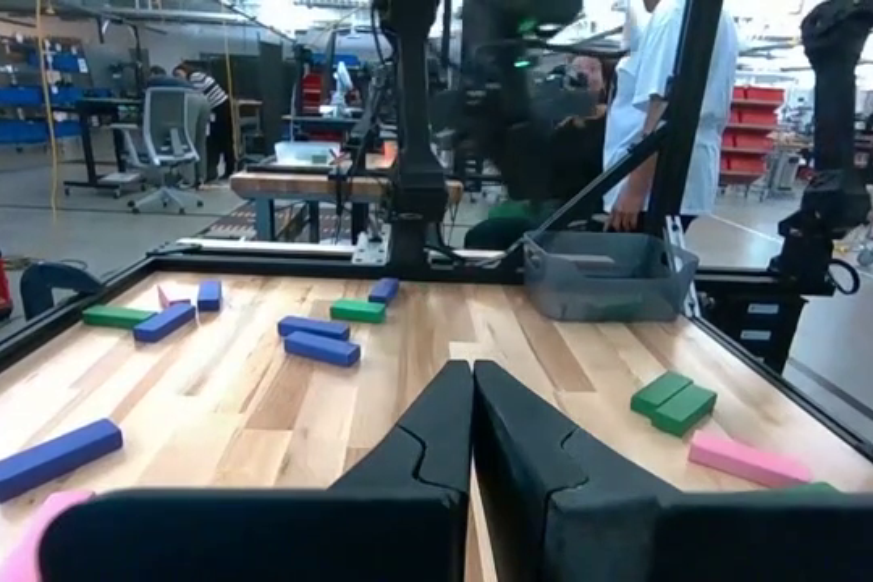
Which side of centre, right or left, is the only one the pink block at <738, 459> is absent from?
left

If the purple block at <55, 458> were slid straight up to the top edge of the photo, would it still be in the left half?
yes

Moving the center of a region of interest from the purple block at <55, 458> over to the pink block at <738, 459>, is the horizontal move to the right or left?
right

